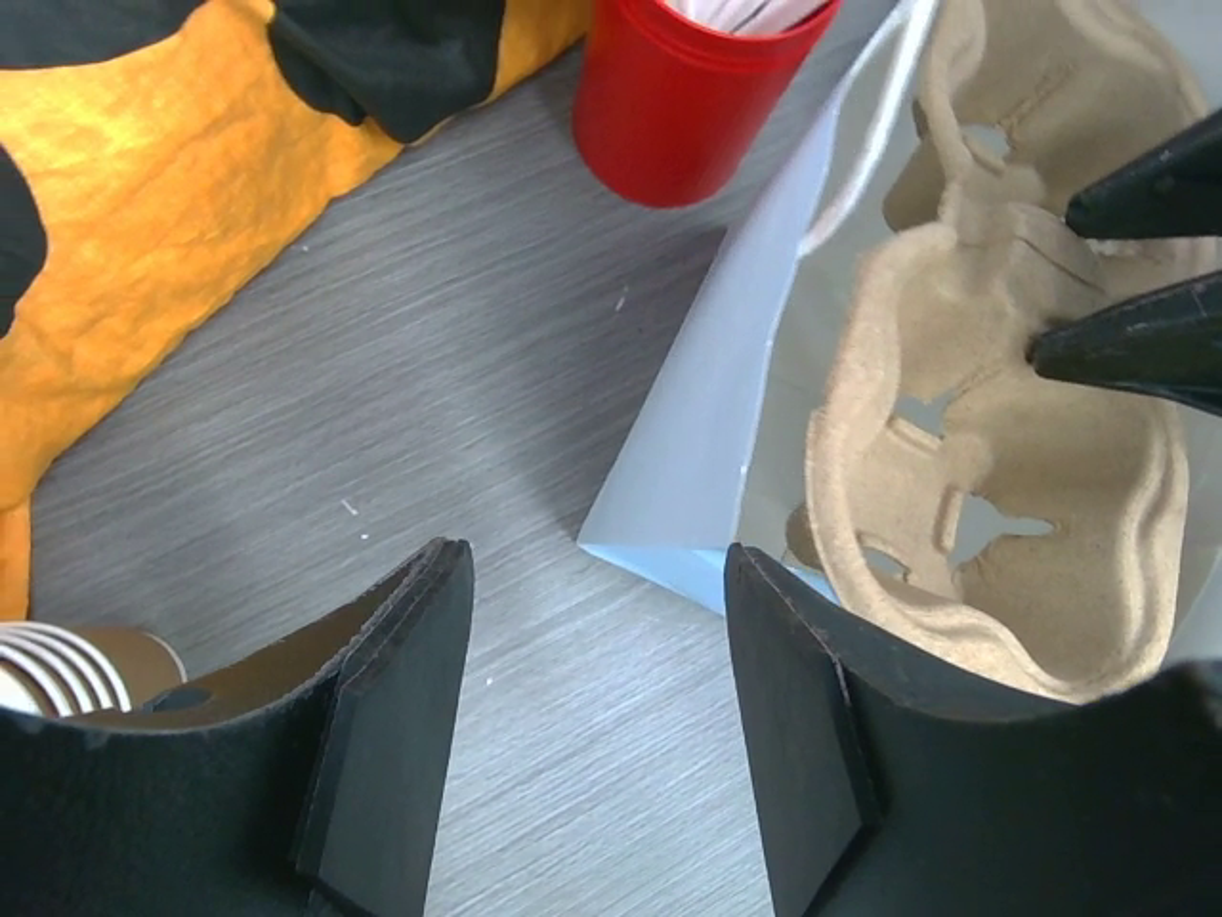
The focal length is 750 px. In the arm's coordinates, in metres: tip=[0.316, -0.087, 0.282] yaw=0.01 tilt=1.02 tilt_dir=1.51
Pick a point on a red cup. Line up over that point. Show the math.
Red cup: pixel (676, 96)
Where the gripper would land: (541, 561)
Gap right in the image ≈ 0.054 m
Gap up in the image ≈ 0.207 m
Image right, in the arm's axes = (cos(yaw), sin(yaw)) = (cos(0.01), sin(0.01)) = (1.000, 0.010)
Image up, in the arm's axes = (-sin(yaw), cos(yaw)) = (-0.010, 1.000)
Move = gap right × image right + gap up × image up = 0.054 × (1.000, 0.010) + 0.207 × (-0.010, 1.000) = (0.052, 0.208) m
New position = tip + move = (0.316, -0.087) + (0.052, 0.208) = (0.368, 0.121) m
Distance to move = √(0.052² + 0.208²) = 0.214 m
Lined up to begin with (within 0.02 m)? 0.214 ≥ 0.02, so no
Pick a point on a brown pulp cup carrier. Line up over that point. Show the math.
Brown pulp cup carrier: pixel (1062, 612)
Where the gripper would land: (541, 561)
Gap right in the image ≈ 0.119 m
Gap up in the image ≈ -0.014 m
Image right, in the arm's axes = (cos(yaw), sin(yaw)) = (cos(0.01), sin(0.01)) = (1.000, 0.010)
Image up, in the arm's axes = (-sin(yaw), cos(yaw)) = (-0.010, 1.000)
Move = gap right × image right + gap up × image up = 0.119 × (1.000, 0.010) + (-0.014) × (-0.010, 1.000) = (0.119, -0.013) m
New position = tip + move = (0.316, -0.087) + (0.119, -0.013) = (0.435, -0.100) m
Distance to move = √(0.119² + (-0.013)²) = 0.120 m
Lined up to begin with (within 0.02 m)? 0.120 ≥ 0.02, so no
